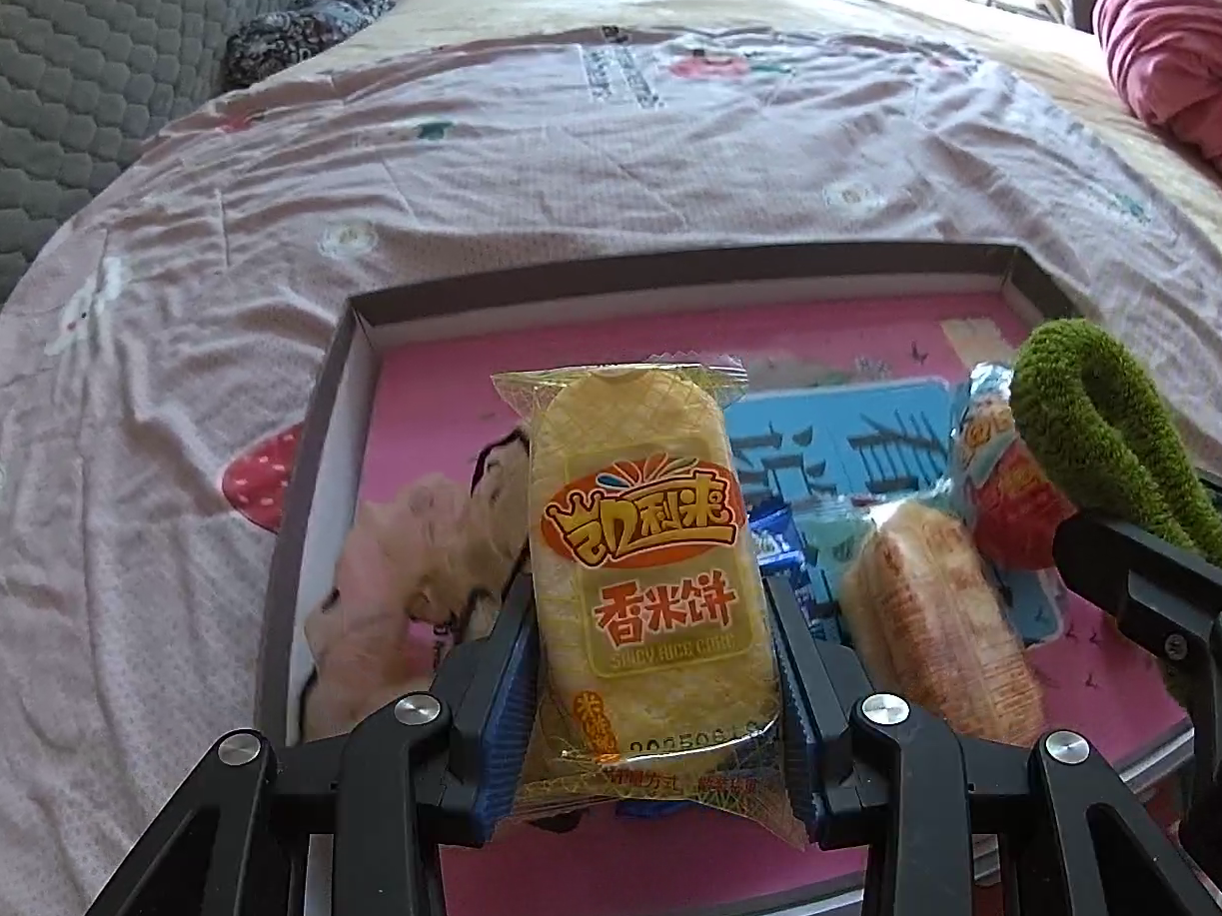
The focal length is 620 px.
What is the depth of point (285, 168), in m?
0.362
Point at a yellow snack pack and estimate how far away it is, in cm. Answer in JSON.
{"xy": [647, 587], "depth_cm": 10.1}
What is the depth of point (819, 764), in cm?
7.2
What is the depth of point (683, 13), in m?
0.697
